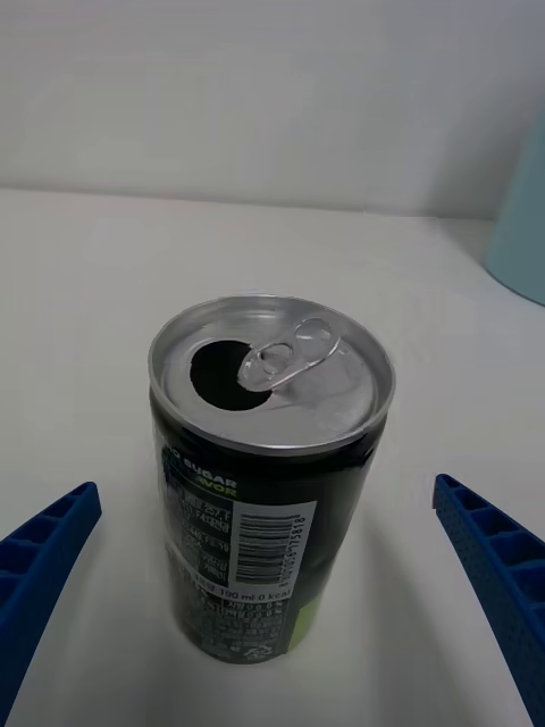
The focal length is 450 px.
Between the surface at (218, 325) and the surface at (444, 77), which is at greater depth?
the surface at (444, 77)
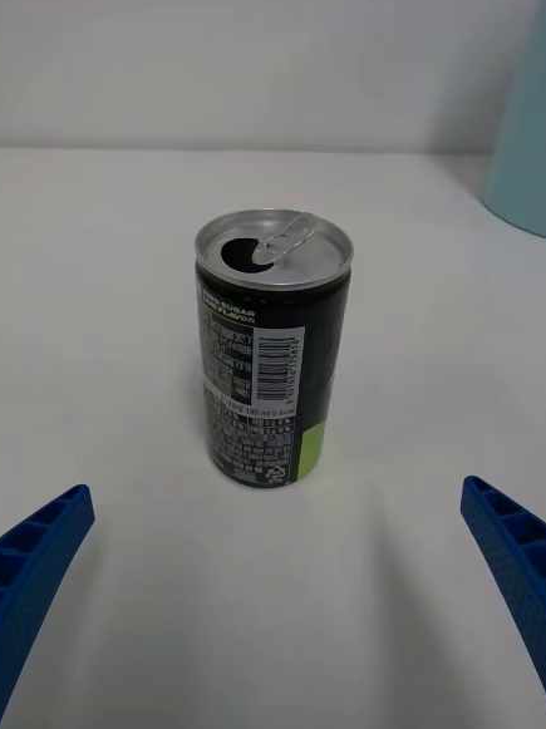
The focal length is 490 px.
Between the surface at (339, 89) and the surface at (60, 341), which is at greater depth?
the surface at (339, 89)
